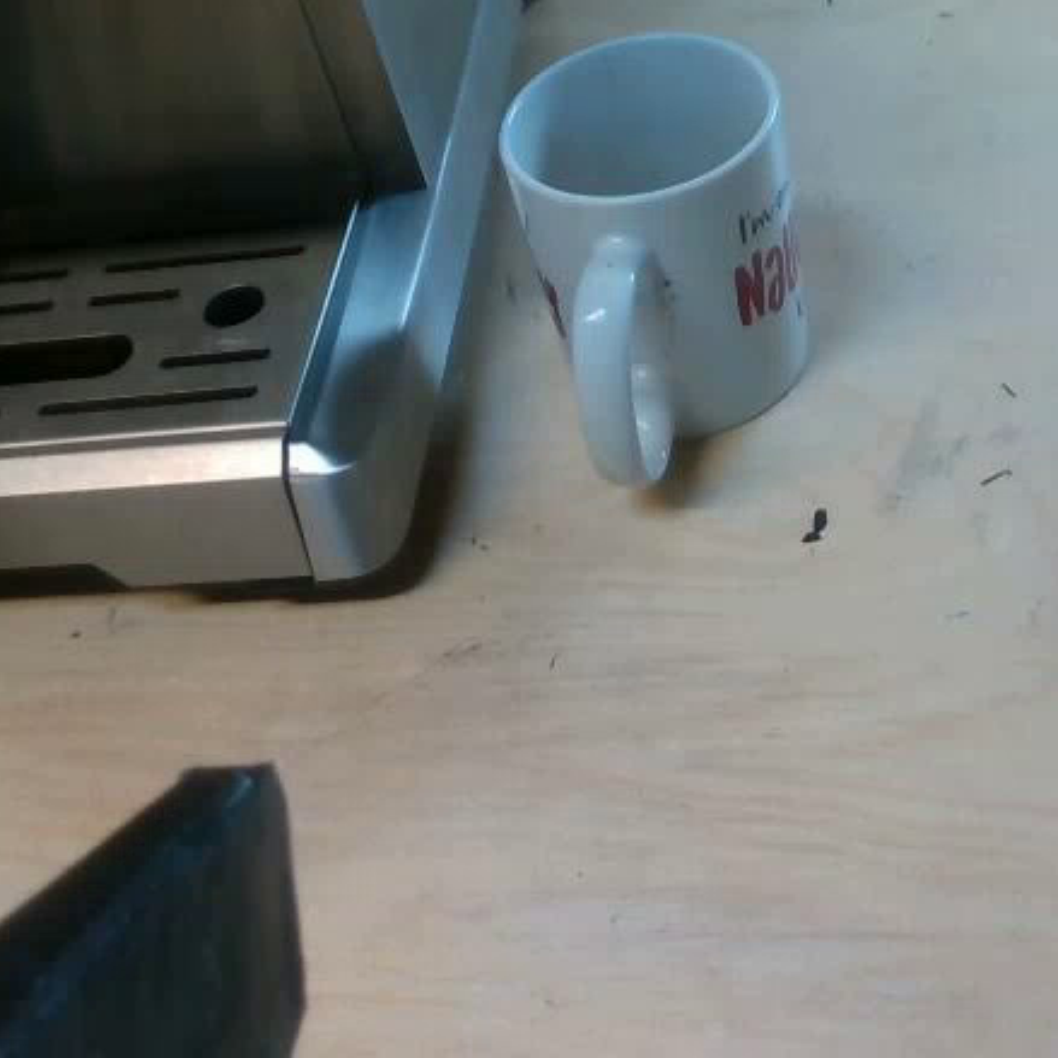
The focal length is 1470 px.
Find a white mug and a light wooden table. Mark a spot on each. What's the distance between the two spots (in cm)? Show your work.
White mug: at (680, 263), depth ≈ 41.3 cm
Light wooden table: at (878, 697), depth ≈ 39.5 cm
Offset in the image plane ≈ 13.1 cm
Depth offset = 41.3 − 39.5 = 1.8 cm
Straight-line distance = √(offset in the image plane² + depth offset²) = √(13.1² + 1.8²) = 13.2 cm
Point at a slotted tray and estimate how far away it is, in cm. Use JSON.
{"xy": [107, 360], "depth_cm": 44.8}
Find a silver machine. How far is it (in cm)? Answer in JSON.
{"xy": [372, 420], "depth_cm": 41.9}
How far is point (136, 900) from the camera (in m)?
0.08
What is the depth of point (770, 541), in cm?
43.6
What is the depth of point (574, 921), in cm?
36.4
